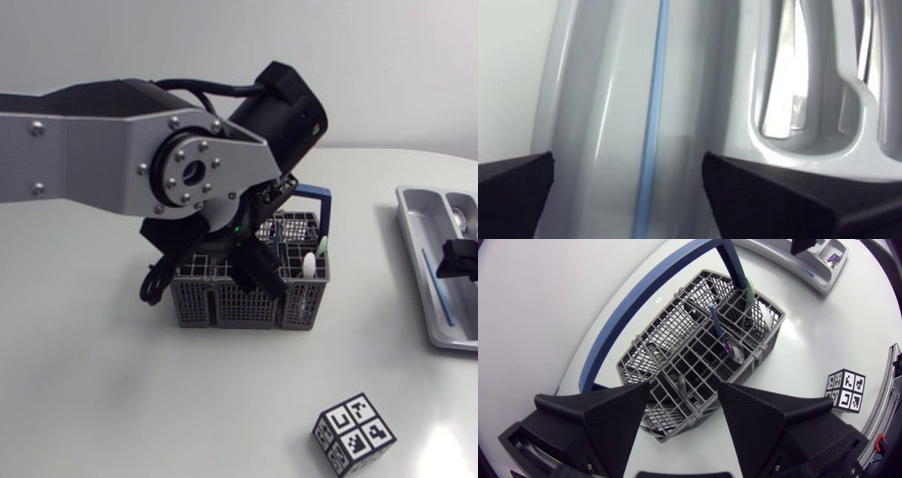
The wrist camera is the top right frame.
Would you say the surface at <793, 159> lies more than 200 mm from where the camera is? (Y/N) N.
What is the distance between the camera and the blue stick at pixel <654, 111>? 168 mm.
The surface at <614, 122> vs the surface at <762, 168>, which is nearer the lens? The surface at <762, 168>.
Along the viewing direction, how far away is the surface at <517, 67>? 171 mm.
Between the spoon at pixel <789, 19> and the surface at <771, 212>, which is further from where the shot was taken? The spoon at pixel <789, 19>.
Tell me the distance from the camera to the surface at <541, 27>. 175 mm.
